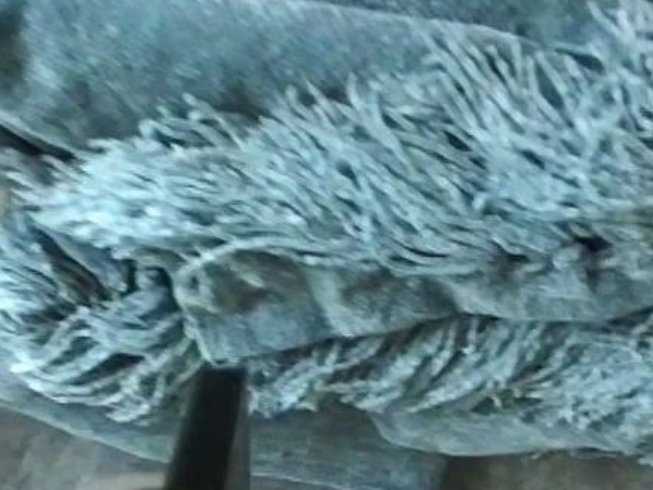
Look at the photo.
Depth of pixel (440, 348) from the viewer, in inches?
It's about 20.6 inches away.
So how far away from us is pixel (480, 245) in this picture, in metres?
Its depth is about 0.496 metres.
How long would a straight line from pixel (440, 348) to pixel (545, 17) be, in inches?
About 6.4 inches apart.
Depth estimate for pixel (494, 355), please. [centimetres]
52.5 centimetres.
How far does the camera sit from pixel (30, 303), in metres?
The camera is 0.540 metres from pixel (30, 303).
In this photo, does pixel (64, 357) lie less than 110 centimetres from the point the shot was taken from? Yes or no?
Yes
